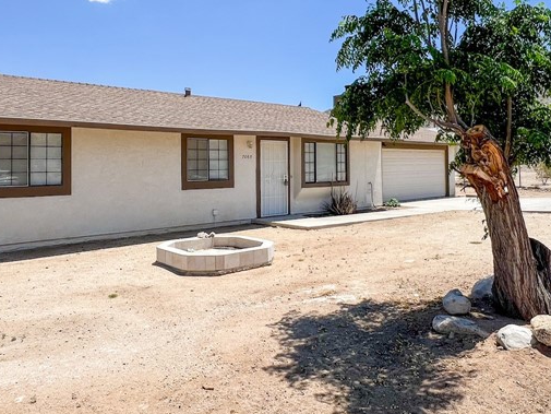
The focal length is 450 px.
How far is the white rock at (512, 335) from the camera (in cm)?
412.9
